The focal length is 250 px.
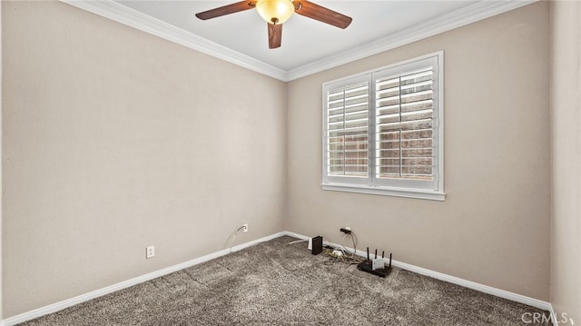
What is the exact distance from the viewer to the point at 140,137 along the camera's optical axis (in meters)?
2.41

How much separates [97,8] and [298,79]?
241 centimetres

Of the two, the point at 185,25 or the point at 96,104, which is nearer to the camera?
the point at 96,104

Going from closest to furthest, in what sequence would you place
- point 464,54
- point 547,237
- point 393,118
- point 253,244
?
1. point 547,237
2. point 464,54
3. point 393,118
4. point 253,244

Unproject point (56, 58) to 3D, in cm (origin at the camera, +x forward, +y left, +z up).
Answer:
(196, 183, 82)

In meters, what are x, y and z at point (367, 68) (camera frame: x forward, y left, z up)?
(3.02, -0.92, 1.14)

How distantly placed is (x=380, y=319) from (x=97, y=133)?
2760mm

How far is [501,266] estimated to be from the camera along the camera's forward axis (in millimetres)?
2148

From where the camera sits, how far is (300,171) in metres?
3.77

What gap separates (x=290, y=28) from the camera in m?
2.60

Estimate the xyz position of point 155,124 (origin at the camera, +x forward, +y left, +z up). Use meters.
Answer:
(2.52, 1.35, 0.38)

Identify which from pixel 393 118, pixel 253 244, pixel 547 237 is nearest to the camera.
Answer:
pixel 547 237

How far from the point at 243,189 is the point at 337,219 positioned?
1311 mm

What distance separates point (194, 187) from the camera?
2.84m

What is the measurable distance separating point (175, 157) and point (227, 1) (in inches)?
62.2

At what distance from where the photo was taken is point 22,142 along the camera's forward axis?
1.82 metres

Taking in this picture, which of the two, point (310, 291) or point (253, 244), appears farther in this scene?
point (253, 244)

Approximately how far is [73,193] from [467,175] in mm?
3426

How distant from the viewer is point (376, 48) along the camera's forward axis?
290 centimetres

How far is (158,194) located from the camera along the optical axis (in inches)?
100

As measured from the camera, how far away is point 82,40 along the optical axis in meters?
2.08

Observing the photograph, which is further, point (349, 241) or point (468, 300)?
point (349, 241)

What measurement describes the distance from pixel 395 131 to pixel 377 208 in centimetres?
91
